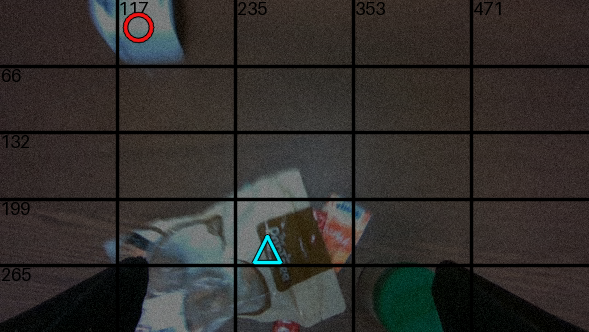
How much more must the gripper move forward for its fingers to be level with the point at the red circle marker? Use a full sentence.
Projected onto the approach axis, the distance from the fingertips to the point at the red circle marker comes to 309 mm.
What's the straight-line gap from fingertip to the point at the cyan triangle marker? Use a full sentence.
Measured at the fingertips, my distance to the point at the cyan triangle marker is 204 mm.
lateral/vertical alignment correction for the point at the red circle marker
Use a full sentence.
To line the gripper up with the point at the red circle marker, it should move 182 mm left and 73 mm up.
